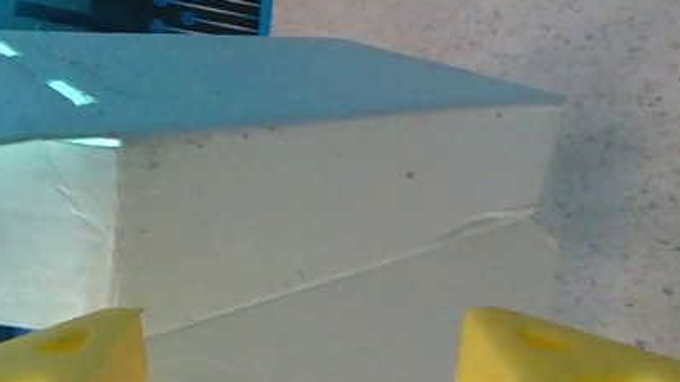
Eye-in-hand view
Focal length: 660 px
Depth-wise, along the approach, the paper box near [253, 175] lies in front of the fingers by 0.041 metres.
